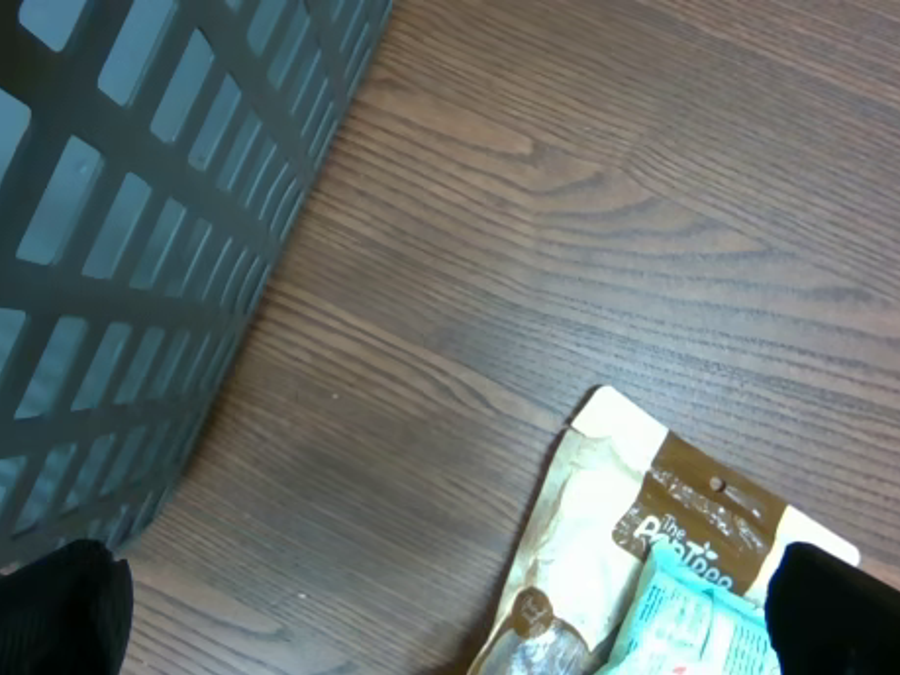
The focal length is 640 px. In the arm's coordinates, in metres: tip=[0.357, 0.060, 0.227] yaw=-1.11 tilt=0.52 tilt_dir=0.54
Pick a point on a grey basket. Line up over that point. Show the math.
Grey basket: pixel (12, 363)
Going straight down, the gripper lands at: (445, 448)
Offset right in the picture ≈ -0.095 m
Offset up in the picture ≈ 0.034 m
Picture right, in the arm's axes = (cos(yaw), sin(yaw)) = (cos(-1.11), sin(-1.11)) = (0.445, -0.896)
Picture up, in the arm's axes = (-sin(yaw), cos(yaw)) = (0.896, 0.445)
Move = offset right × picture right + offset up × picture up = -0.095 × (0.445, -0.896) + 0.034 × (0.896, 0.445) = (-0.012, 0.100) m
New position = tip + move = (0.357, 0.060) + (-0.012, 0.100) = (0.345, 0.160) m
Distance to move = √((-0.012)² + 0.100²) = 0.101 m
Lined up before the move (within 0.02 m)? 0.101 ≥ 0.02, so no
